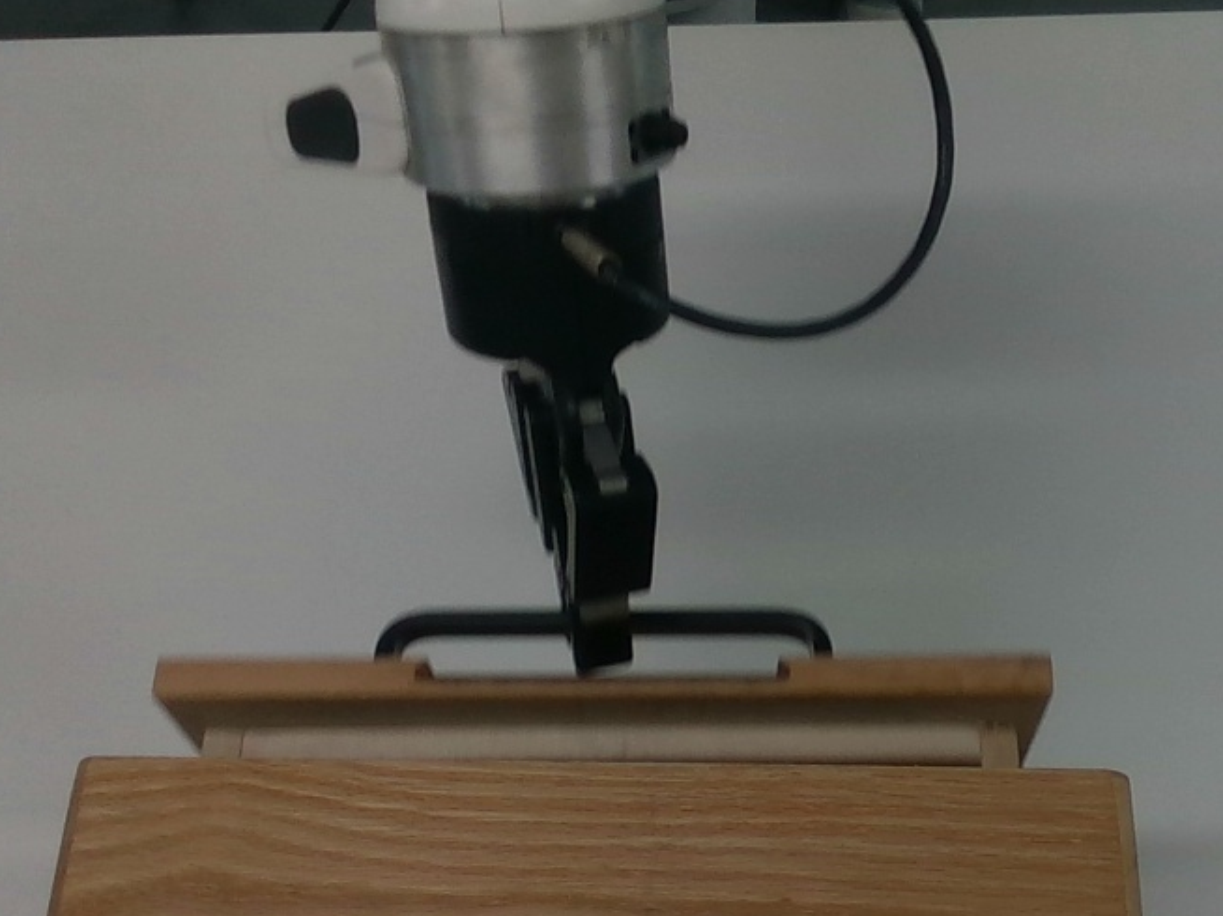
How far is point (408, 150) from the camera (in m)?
0.509
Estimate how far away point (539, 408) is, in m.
0.555
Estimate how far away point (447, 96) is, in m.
0.486
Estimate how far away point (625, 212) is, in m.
0.518
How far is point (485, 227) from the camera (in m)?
0.510
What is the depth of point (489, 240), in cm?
51.2
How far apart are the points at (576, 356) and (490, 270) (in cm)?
3.7
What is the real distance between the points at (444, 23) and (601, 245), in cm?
7.8
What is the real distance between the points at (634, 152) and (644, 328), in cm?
5.8
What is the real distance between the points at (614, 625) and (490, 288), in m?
0.131
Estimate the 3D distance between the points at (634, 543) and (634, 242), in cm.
9.6
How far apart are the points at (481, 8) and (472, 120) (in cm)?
3.2
